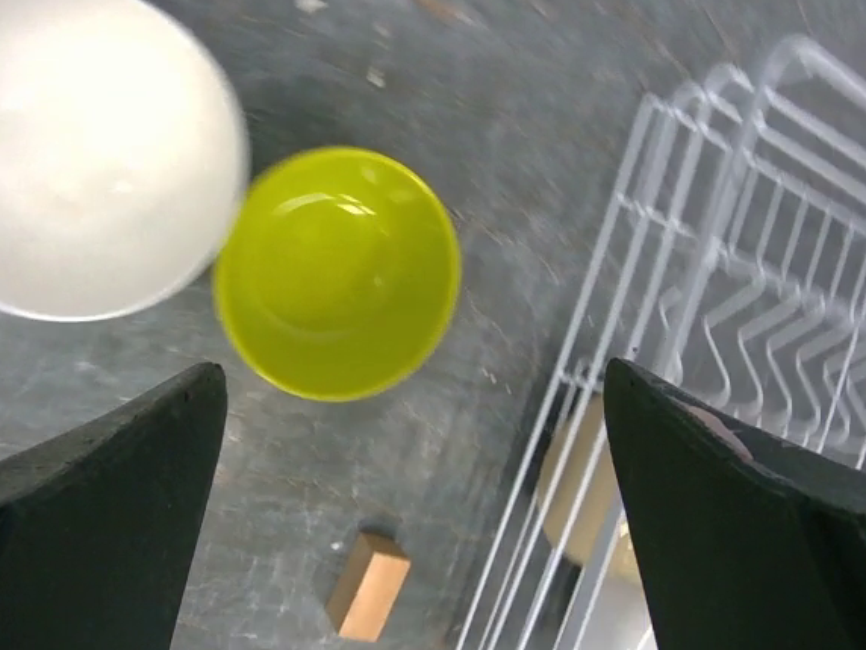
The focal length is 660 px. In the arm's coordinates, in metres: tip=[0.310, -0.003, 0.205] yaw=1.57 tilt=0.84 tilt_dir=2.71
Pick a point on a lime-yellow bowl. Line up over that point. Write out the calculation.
Lime-yellow bowl: pixel (336, 268)
Spot straight below the gripper: (255, 283)
Error right in the picture ≈ 0.043 m
Error up in the picture ≈ 0.004 m
Picture right, in the arm's axes = (cos(yaw), sin(yaw)) = (cos(1.57), sin(1.57)) = (0.001, 1.000)
Picture up, in the arm's axes = (-sin(yaw), cos(yaw)) = (-1.000, 0.001)
Move = error right * picture right + error up * picture up = 0.043 * (0.001, 1.000) + 0.004 * (-1.000, 0.001) = (-0.004, 0.043) m
New position = tip + move = (0.310, -0.003) + (-0.004, 0.043) = (0.306, 0.040) m
Length of the move = sqrt((-0.004)^2 + 0.043^2) = 0.043 m
Lined up before moving (within 0.02 m)? 0.043 >= 0.02, so no
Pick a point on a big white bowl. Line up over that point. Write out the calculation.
Big white bowl: pixel (50, 125)
Spot straight below the gripper: (255, 283)
Error right in the picture ≈ -0.079 m
Error up in the picture ≈ 0.069 m
Picture right, in the arm's axes = (cos(yaw), sin(yaw)) = (cos(1.57), sin(1.57)) = (0.001, 1.000)
Picture up, in the arm's axes = (-sin(yaw), cos(yaw)) = (-1.000, 0.001)
Move = error right * picture right + error up * picture up = -0.079 * (0.001, 1.000) + 0.069 * (-1.000, 0.001) = (-0.069, -0.079) m
New position = tip + move = (0.310, -0.003) + (-0.069, -0.079) = (0.241, -0.082) m
Length of the move = sqrt((-0.069)^2 + (-0.079)^2) = 0.105 m
Lined up before moving (within 0.02 m)? 0.105 >= 0.02, so no
